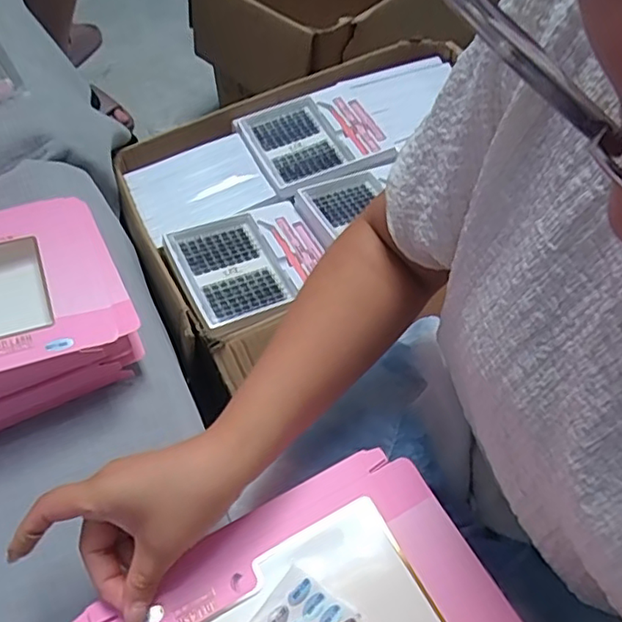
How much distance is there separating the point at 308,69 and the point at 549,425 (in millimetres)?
788

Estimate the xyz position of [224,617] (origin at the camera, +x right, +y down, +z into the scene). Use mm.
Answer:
(-51, 183, 352)

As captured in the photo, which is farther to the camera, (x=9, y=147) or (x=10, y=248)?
(x=9, y=147)

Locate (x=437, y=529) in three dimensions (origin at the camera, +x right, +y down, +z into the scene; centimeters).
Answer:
(8.4, 14.4, 38.9)

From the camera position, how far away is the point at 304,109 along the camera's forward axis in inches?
33.59

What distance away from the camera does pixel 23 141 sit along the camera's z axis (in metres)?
0.668

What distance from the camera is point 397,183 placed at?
387mm

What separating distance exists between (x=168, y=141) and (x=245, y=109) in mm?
120

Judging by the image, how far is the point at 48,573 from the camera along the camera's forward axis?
1.322 ft

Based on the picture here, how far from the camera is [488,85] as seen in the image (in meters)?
0.291

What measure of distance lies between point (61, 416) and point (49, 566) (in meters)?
0.115

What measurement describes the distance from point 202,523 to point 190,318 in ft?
1.126

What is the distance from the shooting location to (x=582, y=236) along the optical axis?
254 millimetres

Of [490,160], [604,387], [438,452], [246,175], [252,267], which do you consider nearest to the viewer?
[604,387]

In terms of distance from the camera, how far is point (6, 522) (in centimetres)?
42.9

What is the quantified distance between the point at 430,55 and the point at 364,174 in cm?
27.3

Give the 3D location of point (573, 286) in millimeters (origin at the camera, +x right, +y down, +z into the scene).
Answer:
(117, -11, 263)

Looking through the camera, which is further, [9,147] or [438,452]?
[9,147]

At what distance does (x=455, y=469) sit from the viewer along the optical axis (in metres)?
0.486

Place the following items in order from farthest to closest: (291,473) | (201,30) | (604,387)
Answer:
(201,30) → (291,473) → (604,387)

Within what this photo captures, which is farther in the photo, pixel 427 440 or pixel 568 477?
pixel 427 440

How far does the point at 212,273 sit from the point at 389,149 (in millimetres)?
304

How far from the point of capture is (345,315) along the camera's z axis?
401mm
